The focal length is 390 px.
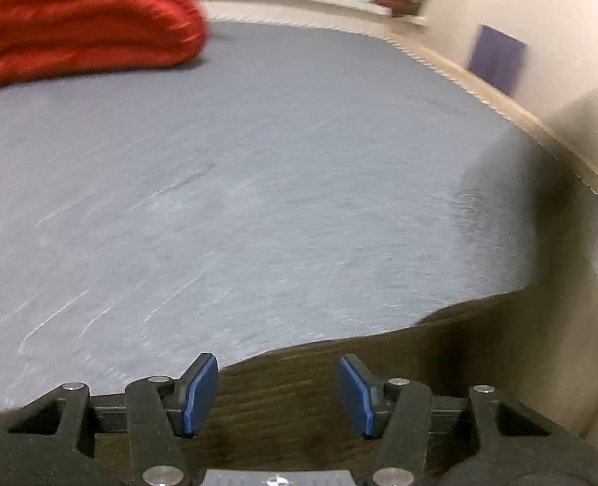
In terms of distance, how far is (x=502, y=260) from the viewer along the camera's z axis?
1.485 feet

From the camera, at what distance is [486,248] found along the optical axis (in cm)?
46.4

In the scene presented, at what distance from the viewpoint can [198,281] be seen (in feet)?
1.10

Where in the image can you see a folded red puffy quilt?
(65, 16)

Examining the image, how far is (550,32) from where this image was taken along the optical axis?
3.621 feet

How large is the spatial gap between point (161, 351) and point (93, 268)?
4.36 inches

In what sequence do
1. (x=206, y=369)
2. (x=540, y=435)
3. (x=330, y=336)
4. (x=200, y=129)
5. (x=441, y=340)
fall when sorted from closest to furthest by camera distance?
(x=540, y=435) → (x=206, y=369) → (x=441, y=340) → (x=330, y=336) → (x=200, y=129)

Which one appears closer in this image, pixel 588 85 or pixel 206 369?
pixel 206 369

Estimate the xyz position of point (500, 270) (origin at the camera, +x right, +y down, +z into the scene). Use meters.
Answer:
(0.247, 0.031, 0.435)

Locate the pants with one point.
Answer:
(475, 347)

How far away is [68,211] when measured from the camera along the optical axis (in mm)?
367

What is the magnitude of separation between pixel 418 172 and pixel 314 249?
270 millimetres

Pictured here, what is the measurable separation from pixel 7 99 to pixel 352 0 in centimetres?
122.1

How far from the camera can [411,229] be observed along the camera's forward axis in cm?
45.7

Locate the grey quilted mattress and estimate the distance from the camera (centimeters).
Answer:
(212, 190), 43.6 centimeters

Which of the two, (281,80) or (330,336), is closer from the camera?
(330,336)

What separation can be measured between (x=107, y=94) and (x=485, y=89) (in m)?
1.04

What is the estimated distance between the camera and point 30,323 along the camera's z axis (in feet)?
0.86

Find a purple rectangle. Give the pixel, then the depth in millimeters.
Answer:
(498, 55), 1192 millimeters

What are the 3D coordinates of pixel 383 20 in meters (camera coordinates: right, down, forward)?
(0.345, -0.896, 1.370)

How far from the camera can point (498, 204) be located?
56.3cm
